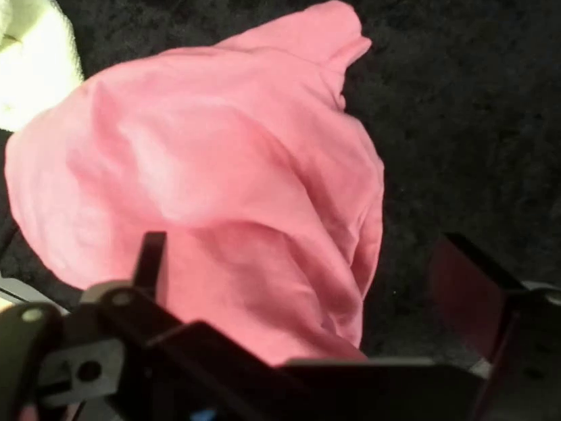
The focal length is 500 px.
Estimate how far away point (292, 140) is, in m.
0.242
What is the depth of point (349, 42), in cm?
22.9
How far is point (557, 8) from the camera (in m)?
0.227
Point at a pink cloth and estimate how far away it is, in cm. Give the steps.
Pixel: (201, 146)
Edge pixels: (13, 212), (382, 176)
Size in the image = sqrt((382 - 13)**2 + (212 - 176)**2) = 371 px
True size ~ 17.6 cm
Depth = focal length * true size / size in the image = 500 * 17.6 / 371 = 23.7 cm
